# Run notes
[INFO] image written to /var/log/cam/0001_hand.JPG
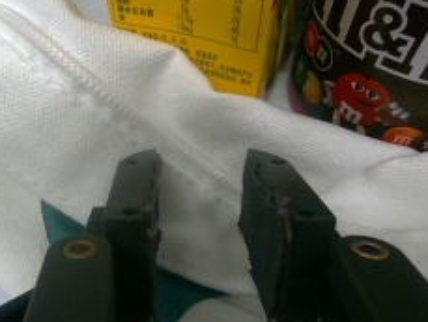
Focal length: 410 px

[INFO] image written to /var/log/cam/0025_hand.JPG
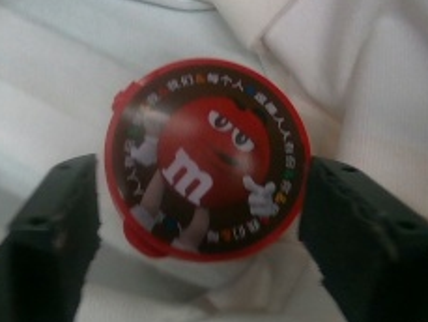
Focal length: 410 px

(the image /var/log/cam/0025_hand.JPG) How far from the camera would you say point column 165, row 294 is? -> The camera is 17.9 cm from point column 165, row 294.
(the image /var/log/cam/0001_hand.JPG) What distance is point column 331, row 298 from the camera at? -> 6.6 cm.
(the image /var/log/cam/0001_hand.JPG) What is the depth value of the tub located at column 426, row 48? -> Depth: 9.3 cm.
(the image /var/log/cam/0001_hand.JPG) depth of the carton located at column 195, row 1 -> Depth: 10.5 cm.
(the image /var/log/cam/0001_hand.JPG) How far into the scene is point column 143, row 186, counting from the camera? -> 7.7 cm.
